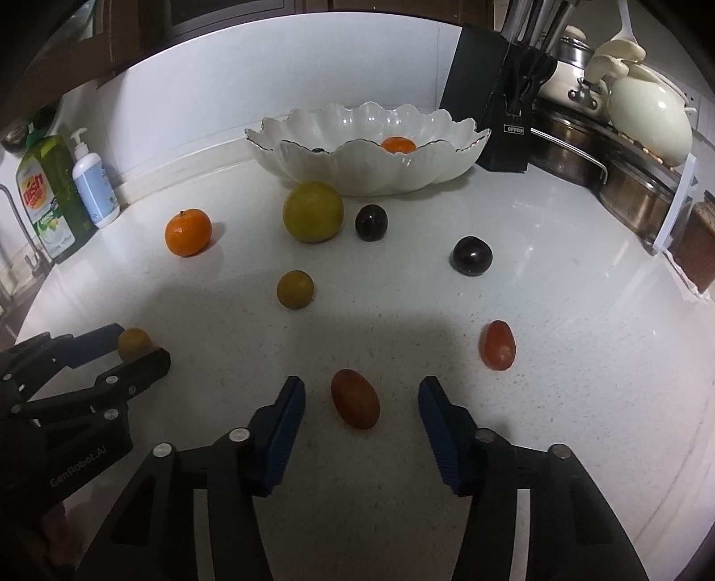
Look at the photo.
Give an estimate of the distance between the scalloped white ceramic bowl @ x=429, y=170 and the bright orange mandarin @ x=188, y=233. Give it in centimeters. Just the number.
21.2

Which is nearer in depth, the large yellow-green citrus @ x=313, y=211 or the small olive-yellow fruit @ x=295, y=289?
small olive-yellow fruit

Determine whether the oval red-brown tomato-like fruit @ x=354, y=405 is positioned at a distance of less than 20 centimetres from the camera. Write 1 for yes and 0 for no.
1

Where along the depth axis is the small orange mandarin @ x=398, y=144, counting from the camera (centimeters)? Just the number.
27.3

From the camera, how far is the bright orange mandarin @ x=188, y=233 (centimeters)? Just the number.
19.4

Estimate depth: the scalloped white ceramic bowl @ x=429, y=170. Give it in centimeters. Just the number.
21.0

